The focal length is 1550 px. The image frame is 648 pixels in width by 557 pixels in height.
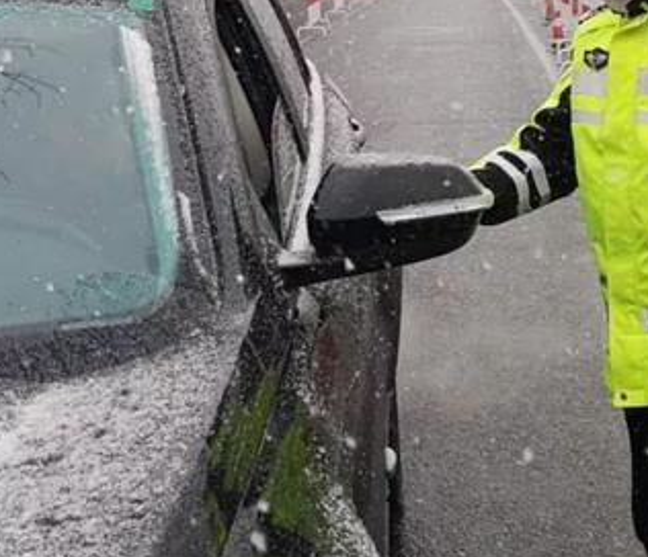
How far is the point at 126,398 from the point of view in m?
2.07

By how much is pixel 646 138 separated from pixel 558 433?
2771 mm

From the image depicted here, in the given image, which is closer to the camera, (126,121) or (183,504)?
(183,504)

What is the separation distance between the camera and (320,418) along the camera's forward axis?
241 cm

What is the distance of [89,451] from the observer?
6.28 ft

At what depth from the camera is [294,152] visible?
3.54m

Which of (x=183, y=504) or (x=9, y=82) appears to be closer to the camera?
(x=183, y=504)

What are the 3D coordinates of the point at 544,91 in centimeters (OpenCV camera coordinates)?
(243, -207, 1706)

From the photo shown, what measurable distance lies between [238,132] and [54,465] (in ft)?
3.54

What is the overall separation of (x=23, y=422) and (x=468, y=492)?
3234mm

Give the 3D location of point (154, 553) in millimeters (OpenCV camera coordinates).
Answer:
(-183, 299, 1674)

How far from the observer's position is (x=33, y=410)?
2.06 metres

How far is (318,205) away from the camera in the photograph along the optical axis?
247 centimetres

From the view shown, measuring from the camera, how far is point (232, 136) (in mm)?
2666

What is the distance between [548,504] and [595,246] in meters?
1.72

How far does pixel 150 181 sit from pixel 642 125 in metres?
1.06

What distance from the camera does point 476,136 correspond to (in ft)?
44.4

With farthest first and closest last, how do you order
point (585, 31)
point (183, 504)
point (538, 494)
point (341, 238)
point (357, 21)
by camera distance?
point (357, 21), point (538, 494), point (585, 31), point (341, 238), point (183, 504)

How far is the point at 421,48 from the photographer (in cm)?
2342

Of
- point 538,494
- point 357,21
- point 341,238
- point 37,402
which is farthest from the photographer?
point 357,21

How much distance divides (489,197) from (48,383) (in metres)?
0.80

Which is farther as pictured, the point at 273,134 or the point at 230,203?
the point at 273,134

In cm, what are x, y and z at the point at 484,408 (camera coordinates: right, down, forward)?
(63, 51, 604)
